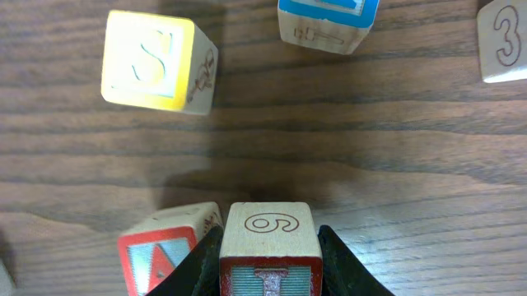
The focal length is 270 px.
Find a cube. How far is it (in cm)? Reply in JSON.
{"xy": [160, 241], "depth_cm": 9.2}
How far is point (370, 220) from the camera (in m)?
0.114
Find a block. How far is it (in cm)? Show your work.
Position in the image: (269, 252)
Opposite edges: (221, 249), (319, 249)
Apparent size = 319 - 221 = 98 px
Actual size: about 2.9 cm
Depth = focal length * actual size / apparent size = 270 * 2.9 / 98 = 8.0 cm
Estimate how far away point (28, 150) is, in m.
0.127
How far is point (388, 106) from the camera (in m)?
0.110
